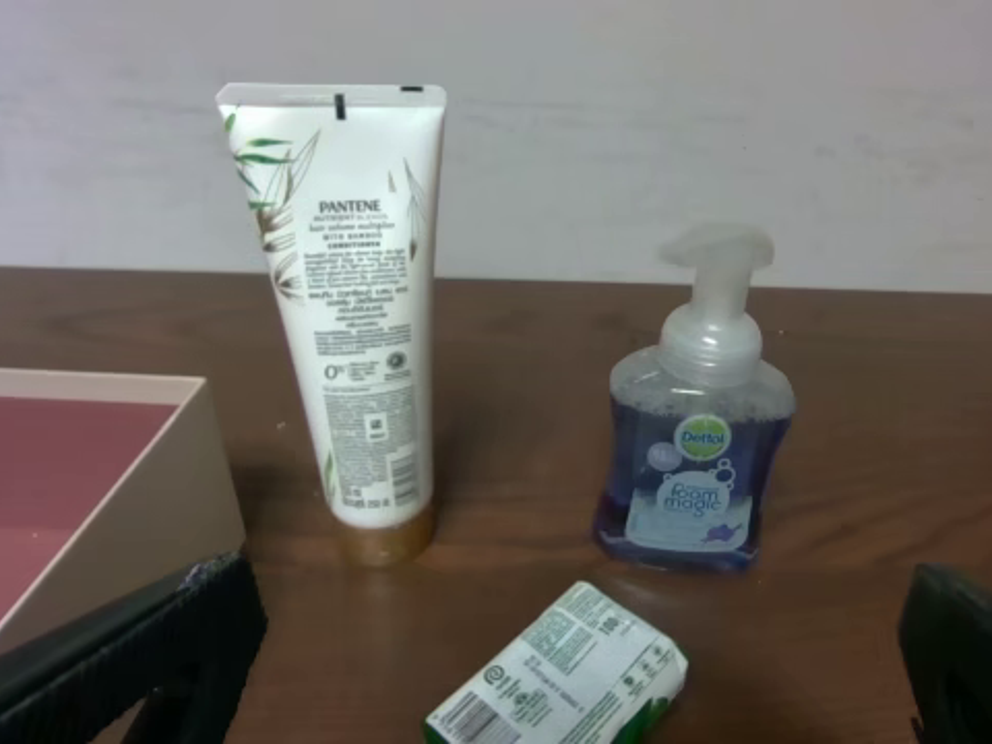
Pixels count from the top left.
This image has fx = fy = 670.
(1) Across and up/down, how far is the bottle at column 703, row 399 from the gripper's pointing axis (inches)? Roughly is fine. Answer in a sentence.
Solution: The alignment correction needed for the bottle at column 703, row 399 in the end effector's frame is 2 in right and 2 in down.
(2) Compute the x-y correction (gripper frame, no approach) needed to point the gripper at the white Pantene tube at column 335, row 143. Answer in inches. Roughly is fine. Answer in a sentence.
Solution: Aligning the claw with the white Pantene tube at column 335, row 143 in the gripper's frame takes 3 in left and 2 in up.
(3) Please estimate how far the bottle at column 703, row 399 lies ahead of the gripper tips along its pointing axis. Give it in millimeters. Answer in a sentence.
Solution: The along-axis distance from the fingertips to the bottle at column 703, row 399 works out to 171 mm.
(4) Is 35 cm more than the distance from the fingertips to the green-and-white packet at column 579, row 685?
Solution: Yes.
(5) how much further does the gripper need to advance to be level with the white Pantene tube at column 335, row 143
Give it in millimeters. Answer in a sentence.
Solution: Measured along the approach axis, the fingertips are short of the white Pantene tube at column 335, row 143 by 172 mm.
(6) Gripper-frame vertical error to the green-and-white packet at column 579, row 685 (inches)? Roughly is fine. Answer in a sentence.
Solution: For the arm to point straight at the green-and-white packet at column 579, row 685, its up/down shift in the gripper's own frame is 5 in down.
